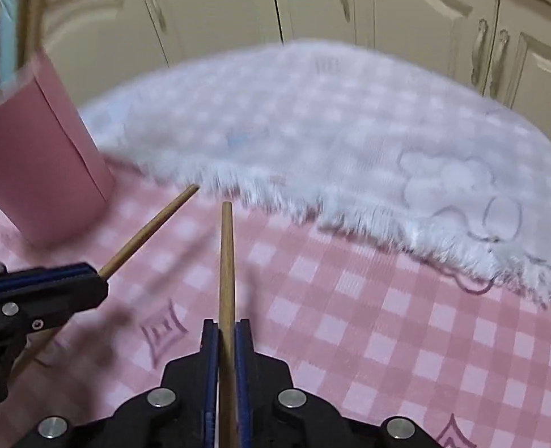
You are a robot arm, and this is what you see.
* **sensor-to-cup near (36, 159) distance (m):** 0.157
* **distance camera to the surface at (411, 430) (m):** 0.065
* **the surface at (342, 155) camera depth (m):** 0.214
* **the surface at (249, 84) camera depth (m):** 0.280
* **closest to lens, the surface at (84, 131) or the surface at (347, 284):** surface at (347, 284)
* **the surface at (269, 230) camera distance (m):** 0.188
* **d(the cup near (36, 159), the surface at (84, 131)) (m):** 0.044
